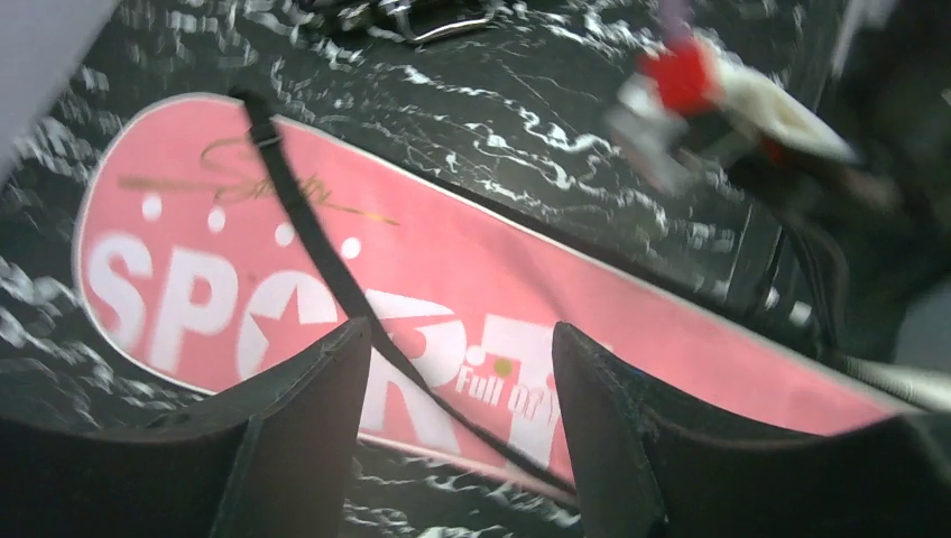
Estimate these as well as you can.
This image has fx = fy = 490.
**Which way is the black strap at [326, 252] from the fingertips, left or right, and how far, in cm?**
left 12.6 centimetres

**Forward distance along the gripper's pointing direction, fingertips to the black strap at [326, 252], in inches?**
8.5 inches

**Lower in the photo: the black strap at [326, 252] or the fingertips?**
the fingertips

